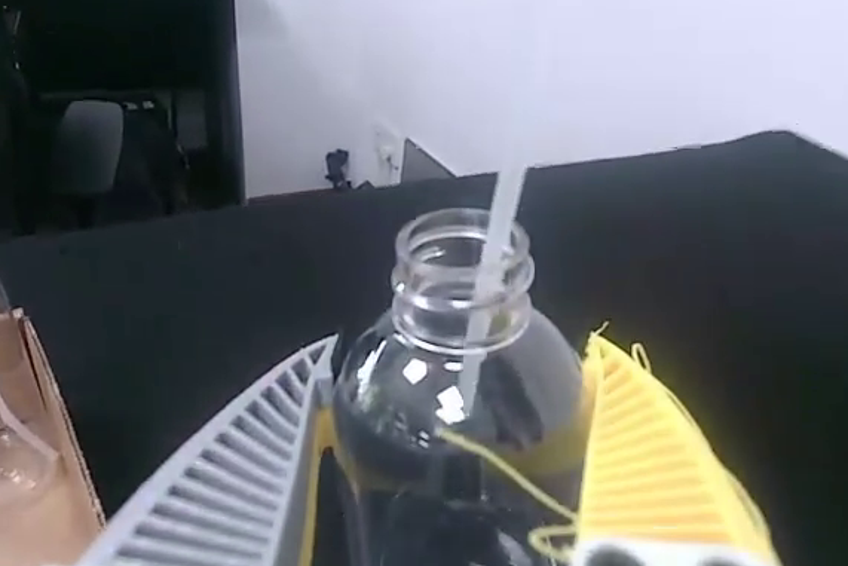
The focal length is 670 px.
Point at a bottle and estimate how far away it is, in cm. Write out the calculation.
Pixel: (441, 523)
Edge pixels: (333, 416), (587, 416)
Apparent span = 587 − 333 = 254 px
Physical span ≈ 4.3 cm
Depth = focal length × physical span ÷ apparent span = 670 × 4.3 ÷ 254 = 11.3 cm
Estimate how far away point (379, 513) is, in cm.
11.4
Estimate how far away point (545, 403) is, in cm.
11.1
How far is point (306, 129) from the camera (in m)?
1.750
